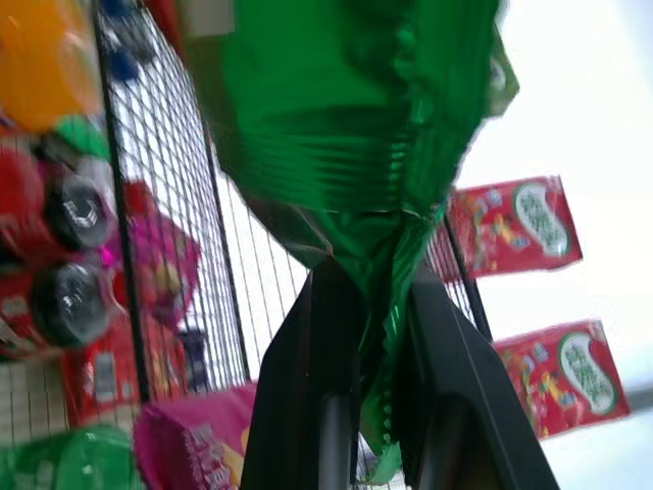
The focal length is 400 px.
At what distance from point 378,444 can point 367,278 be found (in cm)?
3.0

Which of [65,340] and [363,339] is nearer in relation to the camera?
[363,339]

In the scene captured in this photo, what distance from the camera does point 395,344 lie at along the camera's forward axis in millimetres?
66

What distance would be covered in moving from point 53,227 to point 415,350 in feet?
0.95

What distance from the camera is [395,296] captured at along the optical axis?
65 mm

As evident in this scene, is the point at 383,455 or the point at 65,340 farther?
the point at 65,340

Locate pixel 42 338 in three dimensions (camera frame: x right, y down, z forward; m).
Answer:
(-0.180, 0.060, 0.254)

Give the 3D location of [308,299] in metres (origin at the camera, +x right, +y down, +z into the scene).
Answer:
(-0.002, 0.009, 0.066)

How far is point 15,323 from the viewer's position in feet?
0.82

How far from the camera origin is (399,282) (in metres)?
0.07

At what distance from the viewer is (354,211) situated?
6.5 cm

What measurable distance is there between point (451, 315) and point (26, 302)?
0.28m

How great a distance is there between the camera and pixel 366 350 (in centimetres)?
6.8

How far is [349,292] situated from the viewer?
6.8 cm

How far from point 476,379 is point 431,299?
14mm

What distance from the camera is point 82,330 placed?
0.26 metres

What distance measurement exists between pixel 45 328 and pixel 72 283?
0.03 m

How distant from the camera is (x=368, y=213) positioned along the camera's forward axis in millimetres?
65

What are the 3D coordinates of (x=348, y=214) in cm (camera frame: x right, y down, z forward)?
(0.4, -0.5, 6.5)
